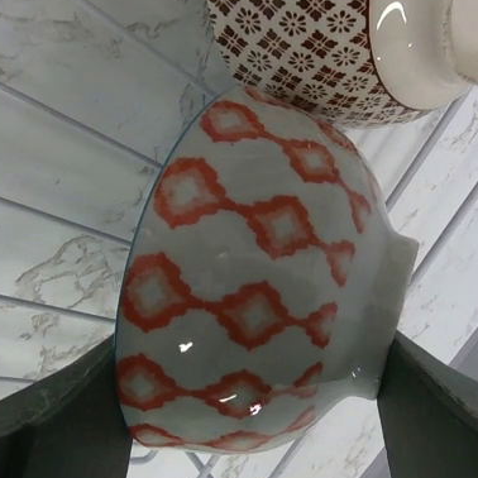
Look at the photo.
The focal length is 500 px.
teleop check: sideways distance from claw to the brown patterned bowl seen at [368, 43]? A rough figure will do. Reply in plain English.
Probably 3 centimetres right.
How far forward, along the gripper's axis, is the brown patterned bowl seen at [368, 43] from the tips of the jaws? A rough figure will do. Reply in plain English.
Looks like 4 centimetres.
